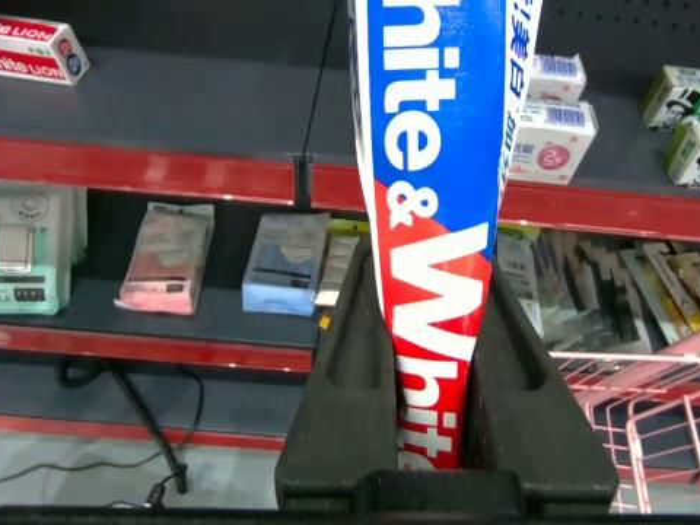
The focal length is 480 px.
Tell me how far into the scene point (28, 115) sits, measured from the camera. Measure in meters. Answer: about 0.423 m
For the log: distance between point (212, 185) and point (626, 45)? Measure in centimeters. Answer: about 49.6 cm
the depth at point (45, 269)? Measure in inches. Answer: about 29.2 in
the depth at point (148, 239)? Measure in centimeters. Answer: about 80.6 cm
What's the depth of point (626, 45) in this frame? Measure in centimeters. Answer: about 53.8 cm
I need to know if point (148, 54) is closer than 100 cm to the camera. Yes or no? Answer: yes
